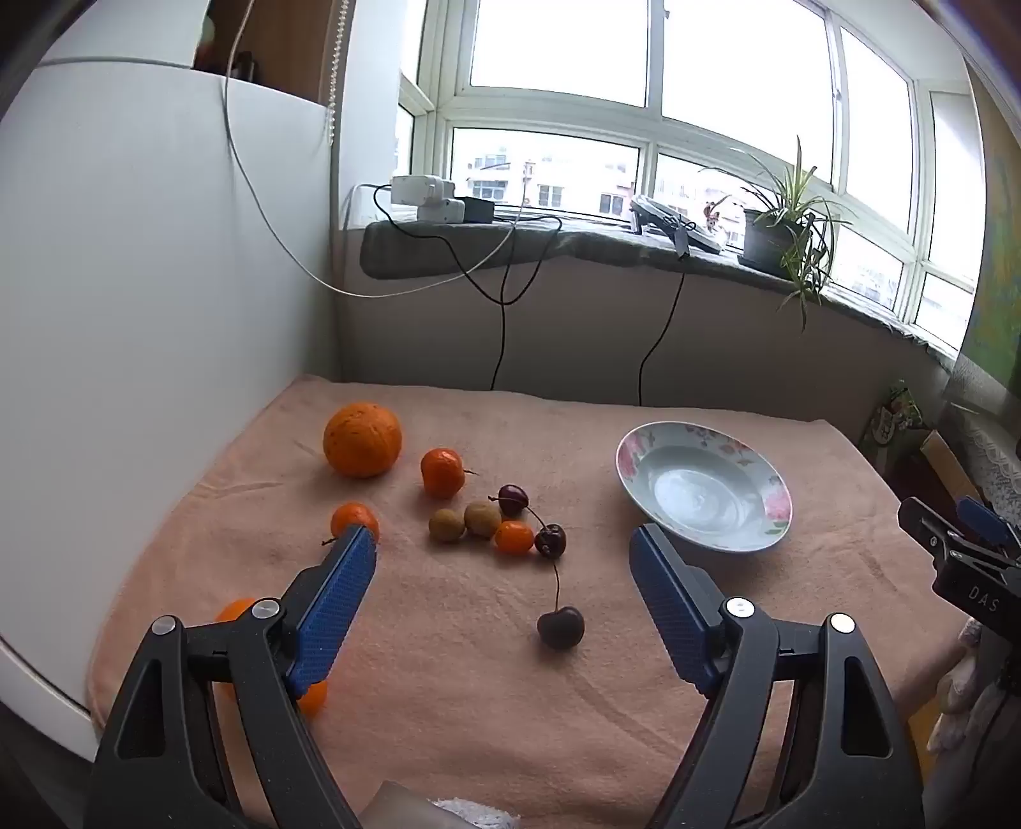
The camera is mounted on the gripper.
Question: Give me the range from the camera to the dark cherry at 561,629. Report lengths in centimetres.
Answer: The depth is 20.4 centimetres.

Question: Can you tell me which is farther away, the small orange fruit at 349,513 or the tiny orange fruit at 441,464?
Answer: The tiny orange fruit.

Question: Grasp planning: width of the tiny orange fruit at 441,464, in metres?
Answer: Somewhere near 0.035 metres.

